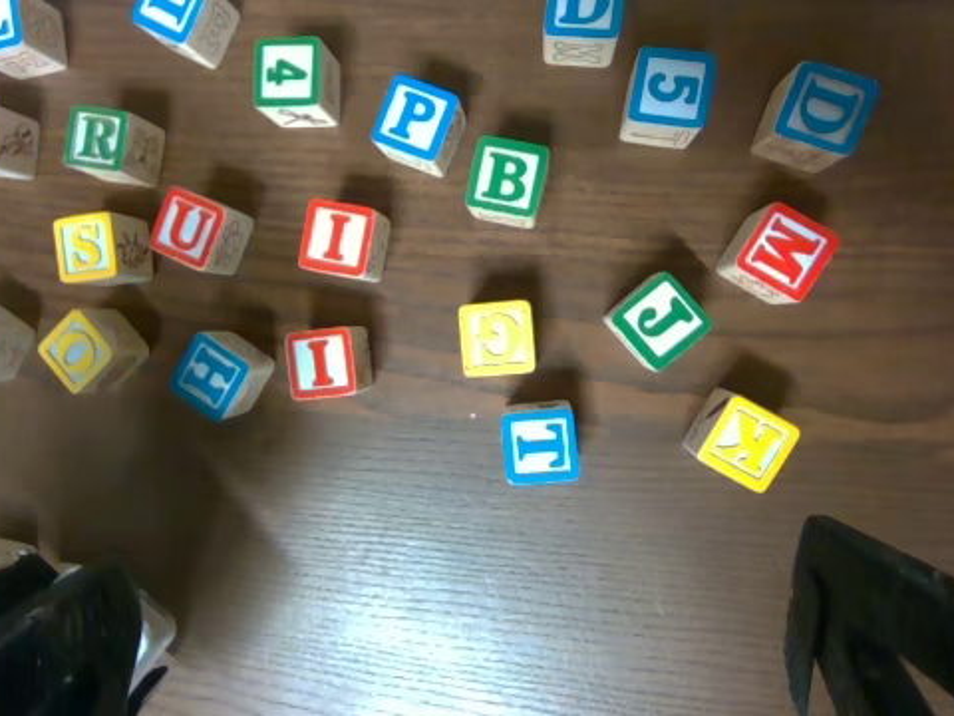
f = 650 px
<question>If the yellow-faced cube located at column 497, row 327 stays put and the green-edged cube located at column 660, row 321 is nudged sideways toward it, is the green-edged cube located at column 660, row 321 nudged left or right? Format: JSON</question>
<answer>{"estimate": "left"}</answer>
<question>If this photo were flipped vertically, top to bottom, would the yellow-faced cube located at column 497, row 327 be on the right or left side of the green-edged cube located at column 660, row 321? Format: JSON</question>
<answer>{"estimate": "left"}</answer>
